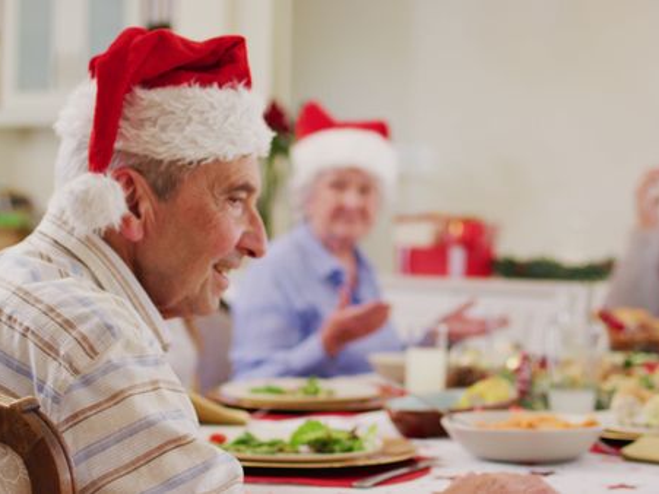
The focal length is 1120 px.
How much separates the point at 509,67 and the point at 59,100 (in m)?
2.27

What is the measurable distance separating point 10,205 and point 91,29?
1.10 m

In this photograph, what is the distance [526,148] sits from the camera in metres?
5.42

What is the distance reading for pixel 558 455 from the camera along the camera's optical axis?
1434mm

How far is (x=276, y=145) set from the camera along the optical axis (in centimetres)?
448

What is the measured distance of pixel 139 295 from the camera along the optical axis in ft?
4.07

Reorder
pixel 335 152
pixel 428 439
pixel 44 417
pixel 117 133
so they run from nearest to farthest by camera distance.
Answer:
1. pixel 44 417
2. pixel 117 133
3. pixel 428 439
4. pixel 335 152

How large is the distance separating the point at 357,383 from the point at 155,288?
88 centimetres

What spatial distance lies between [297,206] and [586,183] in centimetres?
236

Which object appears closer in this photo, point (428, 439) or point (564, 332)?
point (428, 439)

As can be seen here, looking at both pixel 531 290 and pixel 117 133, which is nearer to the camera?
pixel 117 133

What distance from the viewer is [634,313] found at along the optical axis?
9.69 ft

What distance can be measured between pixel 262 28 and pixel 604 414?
354 cm

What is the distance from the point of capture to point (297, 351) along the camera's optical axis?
2.63 meters

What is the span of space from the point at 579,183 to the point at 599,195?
112 millimetres

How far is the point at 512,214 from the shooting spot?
5444 millimetres

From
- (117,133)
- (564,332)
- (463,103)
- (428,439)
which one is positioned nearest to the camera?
(117,133)

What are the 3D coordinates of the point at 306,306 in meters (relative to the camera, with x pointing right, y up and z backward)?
(-0.06, -0.15, -2.94)

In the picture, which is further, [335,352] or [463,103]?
[463,103]

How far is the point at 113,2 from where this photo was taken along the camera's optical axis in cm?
551

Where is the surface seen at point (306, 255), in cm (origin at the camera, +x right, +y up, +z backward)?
(-6, -2, -305)

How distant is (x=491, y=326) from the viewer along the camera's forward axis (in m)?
2.61

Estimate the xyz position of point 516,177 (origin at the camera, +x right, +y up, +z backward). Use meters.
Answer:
(0.91, 0.34, -5.44)
